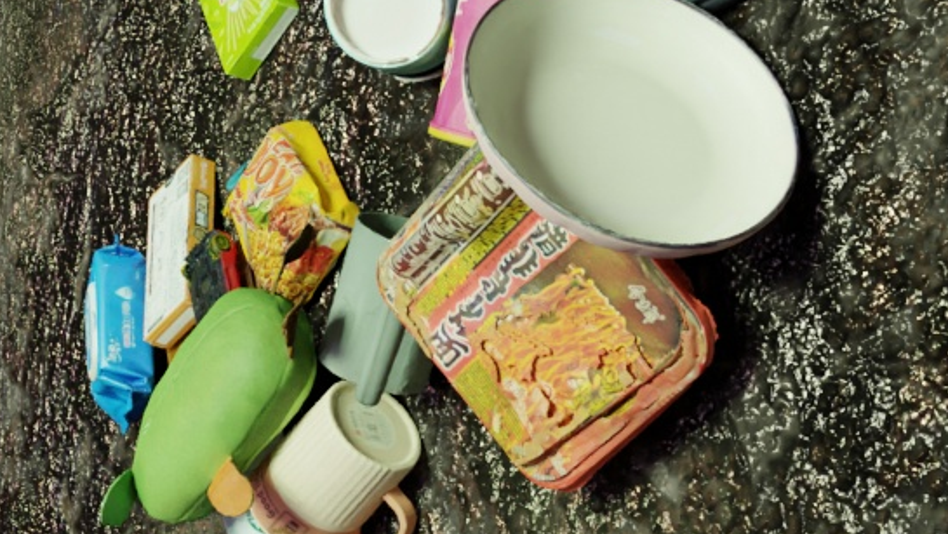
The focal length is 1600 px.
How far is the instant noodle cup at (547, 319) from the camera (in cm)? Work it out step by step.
Opposite edges: (432, 191), (649, 423)
Physical span ≈ 18.6 cm
Apparent span = sqrt((649 - 432)^2 + (423 - 191)^2) = 318 px
Depth = focal length * physical span / apparent span = 1600 * 18.6 / 318 = 93.6 cm
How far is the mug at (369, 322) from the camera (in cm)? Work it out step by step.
Opposite edges: (361, 212), (393, 395)
Physical span ≈ 12.4 cm
Apparent span = sqrt((393 - 361)^2 + (395 - 212)^2) = 186 px
Depth = focal length * physical span / apparent span = 1600 * 12.4 / 186 = 106.7 cm
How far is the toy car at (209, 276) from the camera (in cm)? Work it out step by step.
Opposite edges: (204, 234), (203, 316)
Physical span ≈ 6.5 cm
Apparent span = sqrt((204 - 203)^2 + (316 - 234)^2) = 82 px
Depth = focal length * physical span / apparent span = 1600 * 6.5 / 82 = 126.8 cm
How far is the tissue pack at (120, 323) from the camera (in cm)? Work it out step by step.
Opposite edges: (116, 239), (126, 431)
Physical span ≈ 16.7 cm
Apparent span = sqrt((126 - 116)^2 + (431 - 239)^2) = 192 px
Depth = focal length * physical span / apparent span = 1600 * 16.7 / 192 = 139.2 cm
